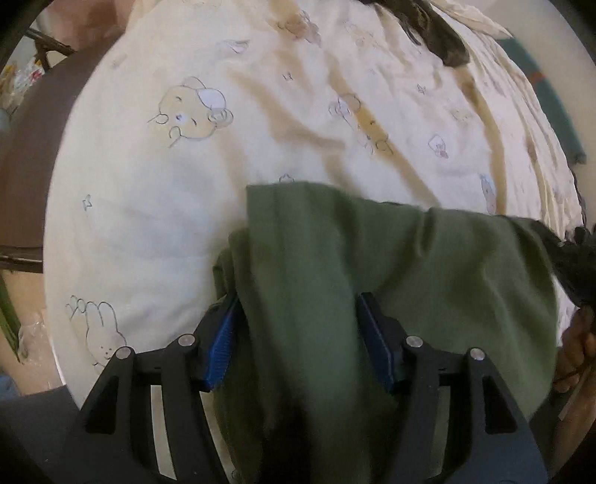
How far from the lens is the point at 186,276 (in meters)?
0.110

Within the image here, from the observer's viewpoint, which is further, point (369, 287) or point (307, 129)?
point (307, 129)

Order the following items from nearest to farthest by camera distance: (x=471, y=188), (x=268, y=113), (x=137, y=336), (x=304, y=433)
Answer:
1. (x=304, y=433)
2. (x=137, y=336)
3. (x=268, y=113)
4. (x=471, y=188)

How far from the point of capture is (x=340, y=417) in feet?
0.261

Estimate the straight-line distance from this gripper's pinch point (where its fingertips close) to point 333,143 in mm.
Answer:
106

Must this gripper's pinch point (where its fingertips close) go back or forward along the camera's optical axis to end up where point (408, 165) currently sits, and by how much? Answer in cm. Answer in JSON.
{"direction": "forward", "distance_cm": 3.7}

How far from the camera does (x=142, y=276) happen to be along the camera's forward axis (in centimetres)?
10.2

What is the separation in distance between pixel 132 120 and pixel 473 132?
36.8 cm

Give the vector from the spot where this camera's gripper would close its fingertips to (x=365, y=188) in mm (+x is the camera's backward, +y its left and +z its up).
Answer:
(-20, -46, 71)

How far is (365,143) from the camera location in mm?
157

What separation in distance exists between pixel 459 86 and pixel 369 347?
41.2cm

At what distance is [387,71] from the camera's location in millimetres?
188

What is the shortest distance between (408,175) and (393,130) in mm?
43

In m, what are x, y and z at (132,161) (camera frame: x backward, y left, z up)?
(-0.100, 0.096, 0.046)

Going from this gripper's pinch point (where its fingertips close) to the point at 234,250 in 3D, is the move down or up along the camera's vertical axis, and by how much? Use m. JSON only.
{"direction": "up", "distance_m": 0.030}

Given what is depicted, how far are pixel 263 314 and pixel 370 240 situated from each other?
0.065 m

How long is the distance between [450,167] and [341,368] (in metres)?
0.214

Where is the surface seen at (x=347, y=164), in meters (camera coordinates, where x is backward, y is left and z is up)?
(-0.148, -0.033, 0.053)

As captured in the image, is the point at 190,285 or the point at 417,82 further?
the point at 417,82

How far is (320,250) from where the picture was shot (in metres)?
0.106

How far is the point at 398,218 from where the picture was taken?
0.120 m

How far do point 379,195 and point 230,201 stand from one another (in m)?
0.101

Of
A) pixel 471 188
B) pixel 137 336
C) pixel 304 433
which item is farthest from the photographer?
pixel 471 188

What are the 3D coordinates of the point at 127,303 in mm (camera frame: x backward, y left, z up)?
(-97, 95, -35)

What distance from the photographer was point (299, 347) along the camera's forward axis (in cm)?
8.6

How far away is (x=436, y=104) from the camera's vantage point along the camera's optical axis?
0.205 m
